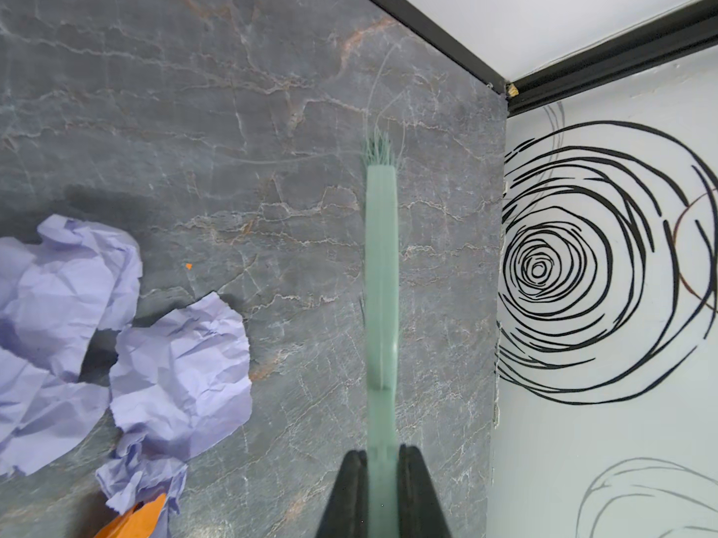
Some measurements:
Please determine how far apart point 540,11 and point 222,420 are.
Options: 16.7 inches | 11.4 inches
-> 16.7 inches
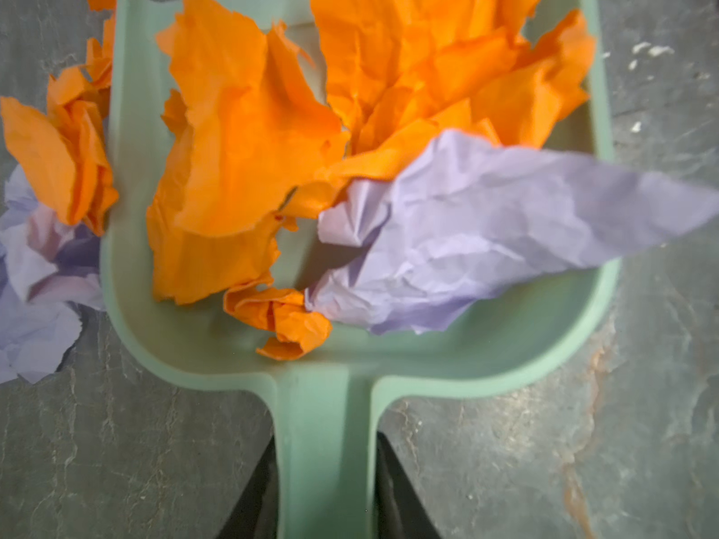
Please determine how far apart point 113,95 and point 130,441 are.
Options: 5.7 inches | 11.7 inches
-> 5.7 inches
